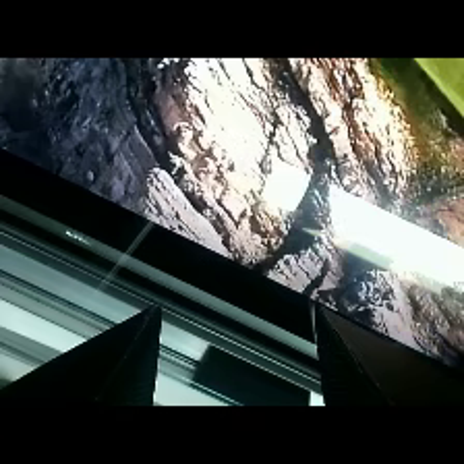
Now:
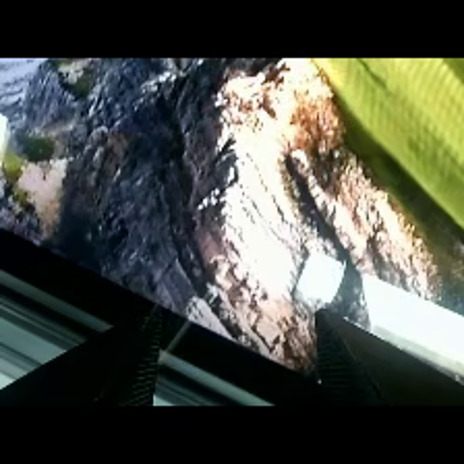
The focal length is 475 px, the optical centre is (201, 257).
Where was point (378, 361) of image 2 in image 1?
on the gripper
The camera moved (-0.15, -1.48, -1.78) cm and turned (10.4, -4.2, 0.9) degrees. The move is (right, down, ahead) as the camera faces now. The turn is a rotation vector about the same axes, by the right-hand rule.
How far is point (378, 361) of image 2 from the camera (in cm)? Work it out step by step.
Same point in image 1: it moves with the camera, so can't triangulate
Depth ≈ 13.2 cm
